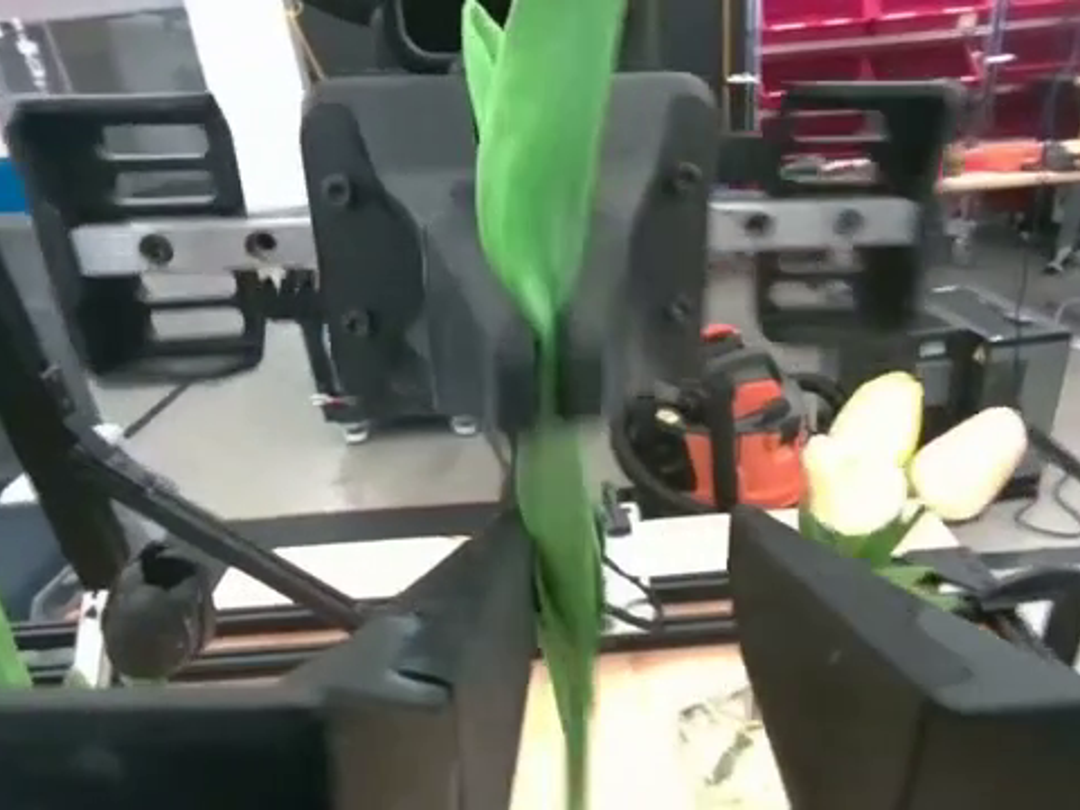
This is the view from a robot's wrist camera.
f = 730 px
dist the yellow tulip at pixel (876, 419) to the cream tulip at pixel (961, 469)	3.8 centimeters
